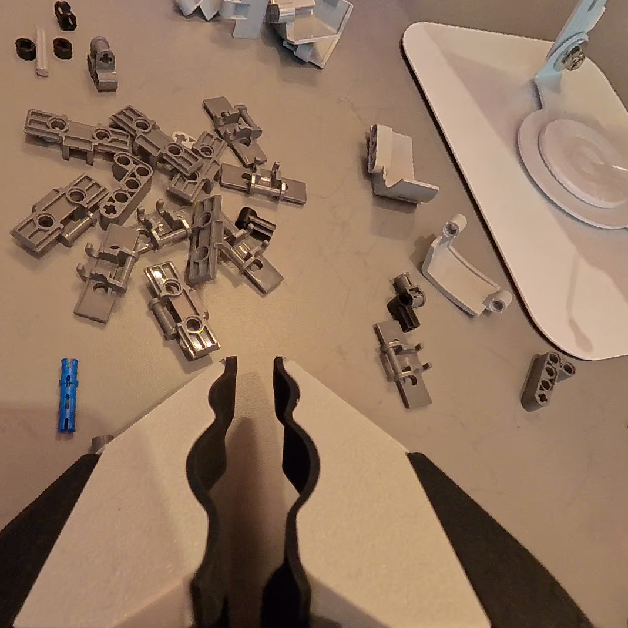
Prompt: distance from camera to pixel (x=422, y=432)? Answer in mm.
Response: It's 187mm away.

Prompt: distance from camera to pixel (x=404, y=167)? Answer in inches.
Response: Depth: 10.3in.

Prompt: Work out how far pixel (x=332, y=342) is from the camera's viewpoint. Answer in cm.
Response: I'd estimate 19.3cm.

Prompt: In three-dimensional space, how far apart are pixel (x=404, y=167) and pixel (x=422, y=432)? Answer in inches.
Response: The distance is about 5.4in.

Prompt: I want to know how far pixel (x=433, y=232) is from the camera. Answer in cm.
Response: The depth is 25.0cm.

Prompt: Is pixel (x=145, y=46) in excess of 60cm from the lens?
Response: No

